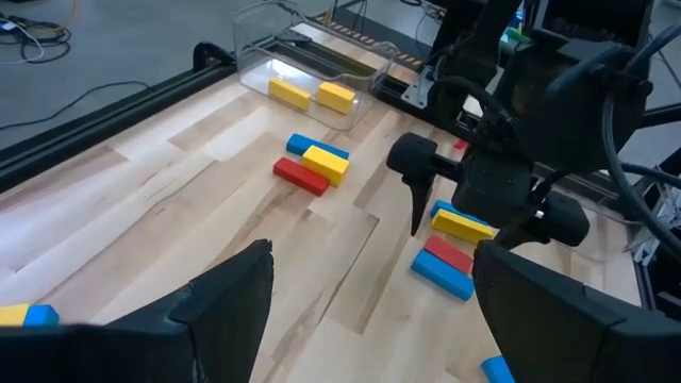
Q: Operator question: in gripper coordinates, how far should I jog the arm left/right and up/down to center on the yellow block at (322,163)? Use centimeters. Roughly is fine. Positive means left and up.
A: 4, -6
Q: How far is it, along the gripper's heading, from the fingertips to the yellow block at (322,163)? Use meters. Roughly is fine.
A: 0.36
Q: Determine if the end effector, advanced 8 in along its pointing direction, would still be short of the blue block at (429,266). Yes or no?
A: yes
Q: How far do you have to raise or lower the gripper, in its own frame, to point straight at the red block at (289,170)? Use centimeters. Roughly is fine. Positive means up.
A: -7
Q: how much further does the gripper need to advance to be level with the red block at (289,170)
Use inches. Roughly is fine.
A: 14
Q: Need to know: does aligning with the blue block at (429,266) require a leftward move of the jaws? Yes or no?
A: no
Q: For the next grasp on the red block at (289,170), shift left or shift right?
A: left
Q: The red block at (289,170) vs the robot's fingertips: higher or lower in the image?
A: higher
